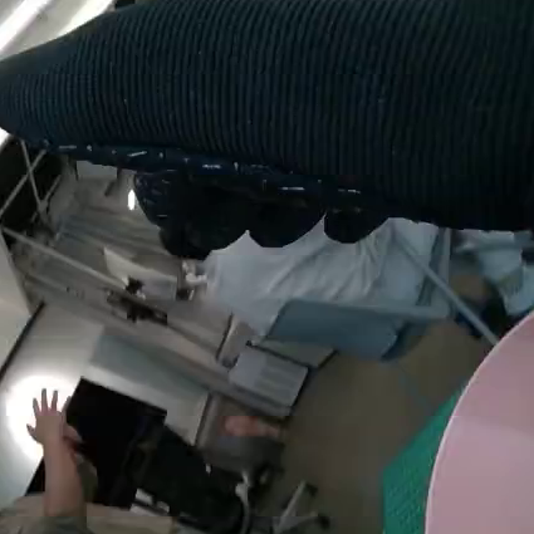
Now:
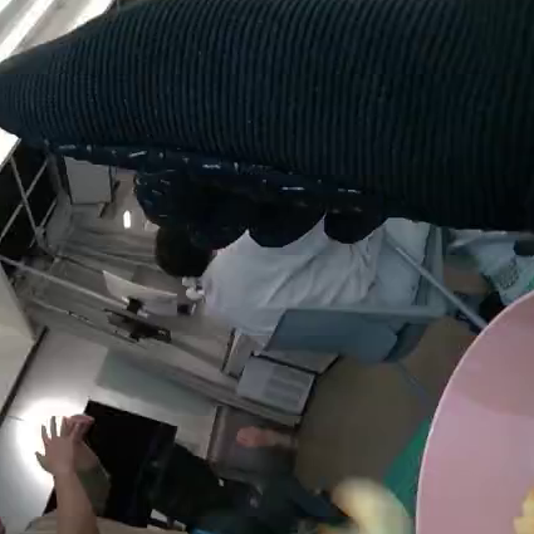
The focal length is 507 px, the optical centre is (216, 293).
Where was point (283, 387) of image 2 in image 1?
[276, 379]
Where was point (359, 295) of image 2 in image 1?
[363, 292]
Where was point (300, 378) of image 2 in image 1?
[294, 371]
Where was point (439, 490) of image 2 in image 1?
[450, 493]
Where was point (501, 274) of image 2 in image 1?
[507, 280]
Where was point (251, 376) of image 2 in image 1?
[245, 365]
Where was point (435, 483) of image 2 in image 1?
[446, 484]
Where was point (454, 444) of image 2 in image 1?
[468, 446]
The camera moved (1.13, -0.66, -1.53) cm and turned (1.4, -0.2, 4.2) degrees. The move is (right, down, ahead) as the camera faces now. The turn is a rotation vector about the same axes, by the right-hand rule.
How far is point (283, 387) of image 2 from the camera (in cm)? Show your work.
Match in image 1: (276, 379)
Lens distortion: small
Corrected for the turn = (276, 379) rotated by (-1.4, 0.2, -4.2) degrees = (285, 387)
Disparity in x = 285 − 283 = 2 px, too small to triangulate
Estimated depth ≈ 402.7 cm
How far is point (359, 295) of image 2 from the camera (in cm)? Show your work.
Match in image 1: (363, 292)
Lens distortion: small
Corrected for the turn = (363, 292) rotated by (-1.4, 0.2, -4.2) degrees = (365, 294)
Disparity in x = 365 − 359 = 6 px, too small to triangulate
Estimated depth ≈ 134.0 cm
